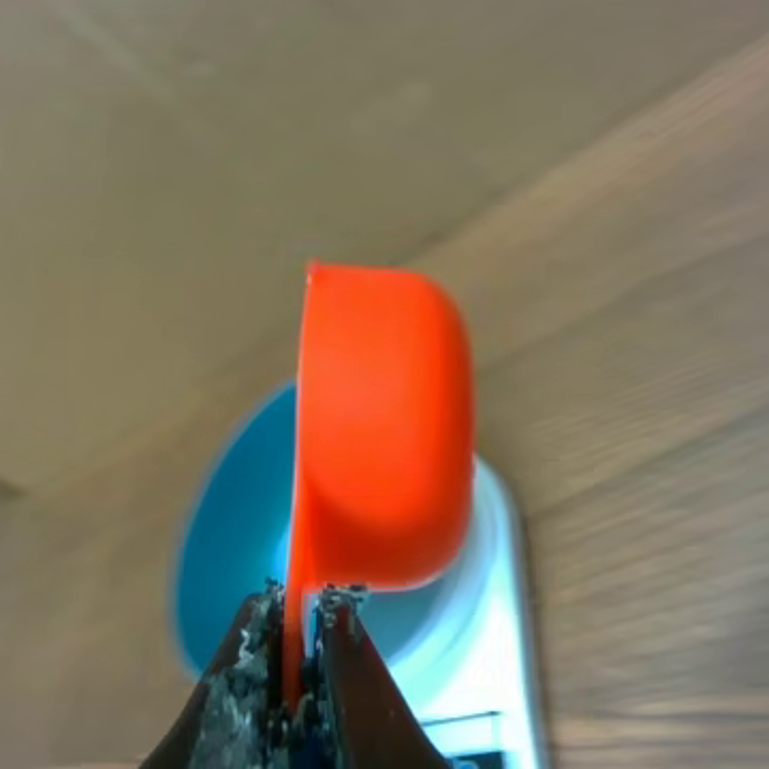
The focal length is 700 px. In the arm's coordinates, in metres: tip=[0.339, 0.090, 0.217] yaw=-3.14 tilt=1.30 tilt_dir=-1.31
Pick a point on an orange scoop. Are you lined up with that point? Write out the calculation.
Orange scoop: at (385, 377)
Spot straight below the gripper: below the image
Gap right in the image ~ 0.023 m
Gap up in the image ~ 0.028 m
Image right, in the arm's axes = (cos(yaw), sin(yaw)) = (cos(-3.14), sin(-3.14)) = (-1.000, -0.002)
Image up, in the arm's axes = (-sin(yaw), cos(yaw)) = (0.002, -1.000)
Move = gap right * image right + gap up * image up = 0.023 * (-1.000, -0.002) + 0.028 * (0.002, -1.000) = (-0.023, -0.028) m
Goal = tip + move = (0.339, 0.090) + (-0.023, -0.028) = (0.316, 0.062) m
Length of the move = sqrt((-0.023)**2 + (-0.028)**2) = 0.036 m
Lined up (within 0.02 m)? 0.036 >= 0.02, so no
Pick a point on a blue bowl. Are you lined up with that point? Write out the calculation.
Blue bowl: at (242, 515)
Spot straight below the gripper: below the image
Gap right in the image ~ -0.210 m
Gap up in the image ~ 0.188 m
Image right, in the arm's axes = (cos(yaw), sin(yaw)) = (cos(-3.14), sin(-3.14)) = (-1.000, -0.002)
Image up, in the arm's axes = (-sin(yaw), cos(yaw)) = (0.002, -1.000)
Move = gap right * image right + gap up * image up = -0.210 * (-1.000, -0.002) + 0.188 * (0.002, -1.000) = (0.210, -0.188) m
Goal = tip + move = (0.339, 0.090) + (0.210, -0.188) = (0.549, -0.098) m
Length of the move = sqrt(0.210**2 + (-0.188)**2) = 0.282 m
Lined up (within 0.02 m)? 0.282 >= 0.02, so no
